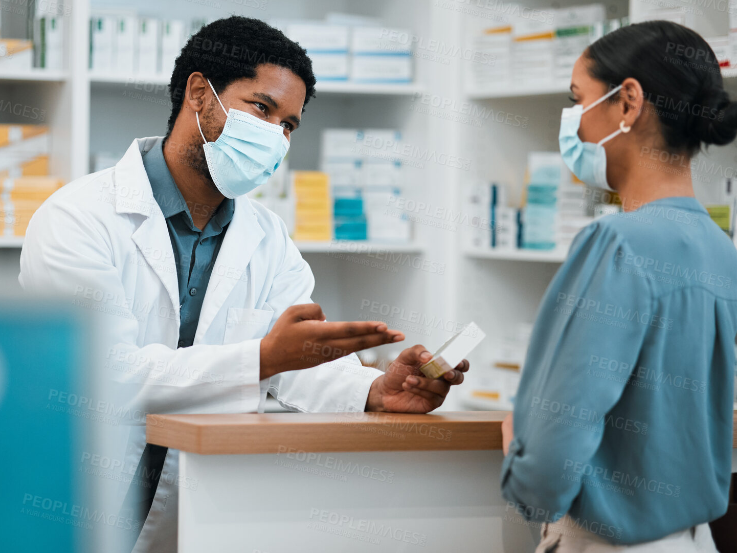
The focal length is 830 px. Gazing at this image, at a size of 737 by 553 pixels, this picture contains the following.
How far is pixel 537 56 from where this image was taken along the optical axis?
2892mm

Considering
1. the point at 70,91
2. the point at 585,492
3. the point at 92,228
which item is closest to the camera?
the point at 585,492

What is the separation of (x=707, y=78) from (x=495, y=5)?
2128mm

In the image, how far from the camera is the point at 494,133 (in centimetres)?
311

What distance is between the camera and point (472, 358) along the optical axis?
319 centimetres

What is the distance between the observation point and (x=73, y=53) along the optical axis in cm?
277

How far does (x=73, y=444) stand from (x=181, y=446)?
62 cm

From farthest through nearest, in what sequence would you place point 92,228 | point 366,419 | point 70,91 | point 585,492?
1. point 70,91
2. point 92,228
3. point 366,419
4. point 585,492

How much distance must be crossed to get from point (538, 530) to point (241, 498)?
0.49 meters

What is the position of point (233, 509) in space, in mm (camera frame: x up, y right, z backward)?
(-331, -192, -1194)

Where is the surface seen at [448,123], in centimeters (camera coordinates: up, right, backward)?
(56, 30, -307)

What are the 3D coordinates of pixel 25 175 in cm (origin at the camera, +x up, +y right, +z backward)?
(34, -117, -285)

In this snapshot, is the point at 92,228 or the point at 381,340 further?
the point at 92,228

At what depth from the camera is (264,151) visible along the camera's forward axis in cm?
188

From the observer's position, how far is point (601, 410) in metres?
0.96

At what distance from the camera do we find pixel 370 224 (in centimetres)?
313

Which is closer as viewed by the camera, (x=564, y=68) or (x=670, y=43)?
(x=670, y=43)

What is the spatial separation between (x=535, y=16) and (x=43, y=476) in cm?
268

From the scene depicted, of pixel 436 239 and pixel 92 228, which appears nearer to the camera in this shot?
pixel 92 228

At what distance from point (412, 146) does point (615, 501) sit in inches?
91.0

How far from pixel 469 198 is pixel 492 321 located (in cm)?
48

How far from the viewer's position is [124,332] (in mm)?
1505

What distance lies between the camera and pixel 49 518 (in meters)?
0.56
